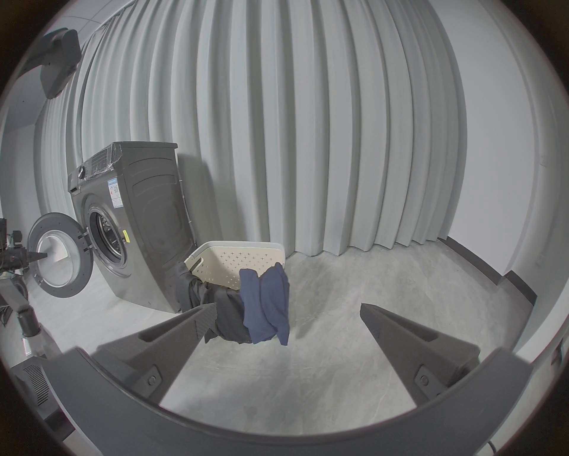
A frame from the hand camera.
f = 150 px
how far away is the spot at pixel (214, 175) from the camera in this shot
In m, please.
The spot at pixel (214, 175) sits about 0.858 m away.
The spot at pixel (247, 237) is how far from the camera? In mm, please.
Approximately 1107 mm.
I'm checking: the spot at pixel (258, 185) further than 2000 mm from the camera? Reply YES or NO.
NO.
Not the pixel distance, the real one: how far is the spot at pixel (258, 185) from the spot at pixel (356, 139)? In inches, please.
Approximately 26.8 in.
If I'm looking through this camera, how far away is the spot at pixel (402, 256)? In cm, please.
104.4 cm from the camera.
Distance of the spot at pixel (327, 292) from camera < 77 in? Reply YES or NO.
YES.
